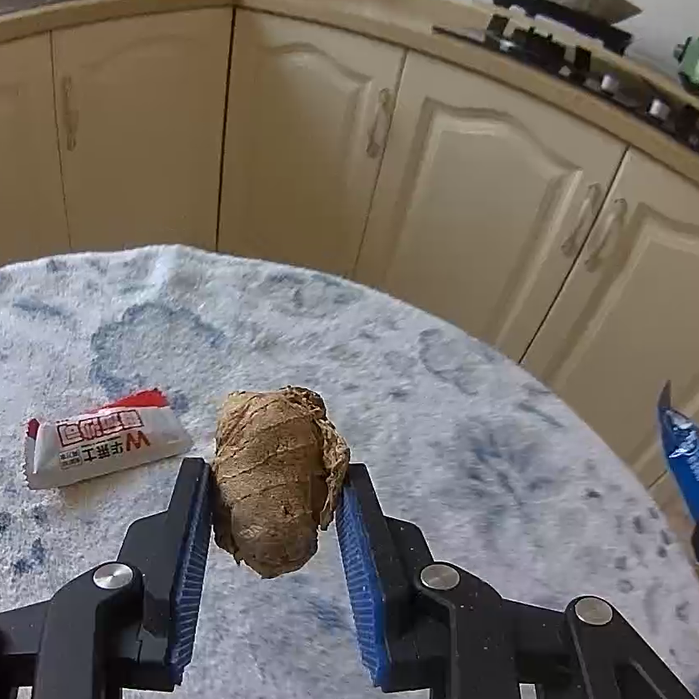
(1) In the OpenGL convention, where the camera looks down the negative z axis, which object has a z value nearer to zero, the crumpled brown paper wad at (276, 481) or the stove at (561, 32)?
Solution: the crumpled brown paper wad
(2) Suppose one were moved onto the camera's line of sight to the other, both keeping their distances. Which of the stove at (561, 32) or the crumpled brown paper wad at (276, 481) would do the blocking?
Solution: the crumpled brown paper wad
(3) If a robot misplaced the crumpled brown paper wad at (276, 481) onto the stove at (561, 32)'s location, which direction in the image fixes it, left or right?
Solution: left
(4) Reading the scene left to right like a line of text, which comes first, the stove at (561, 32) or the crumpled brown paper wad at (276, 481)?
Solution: the crumpled brown paper wad
